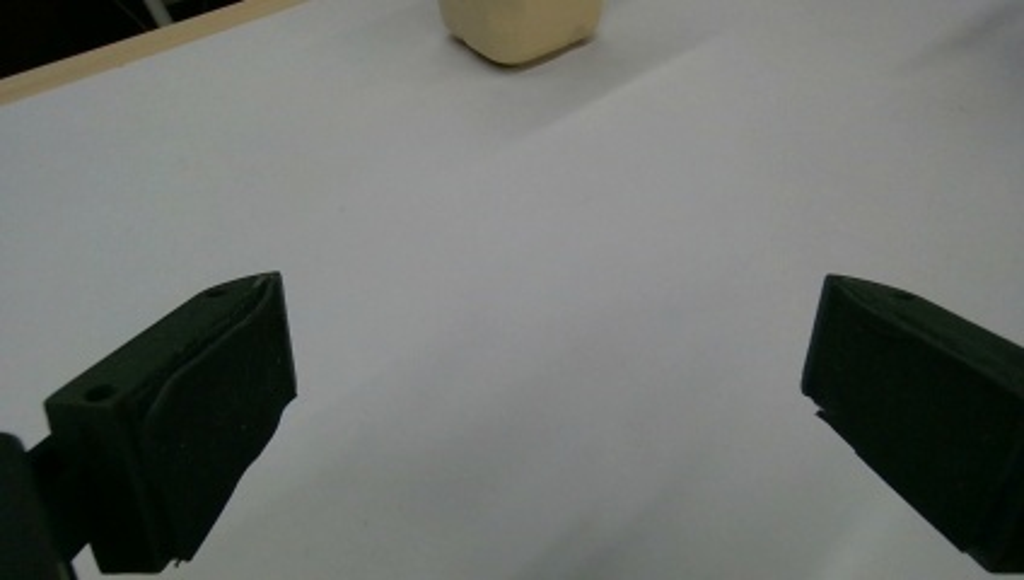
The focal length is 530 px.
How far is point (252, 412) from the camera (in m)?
0.080
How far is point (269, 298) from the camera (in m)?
0.086
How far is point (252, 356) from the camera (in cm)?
8.0
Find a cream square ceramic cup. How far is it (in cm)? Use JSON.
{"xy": [513, 30], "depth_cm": 28.5}
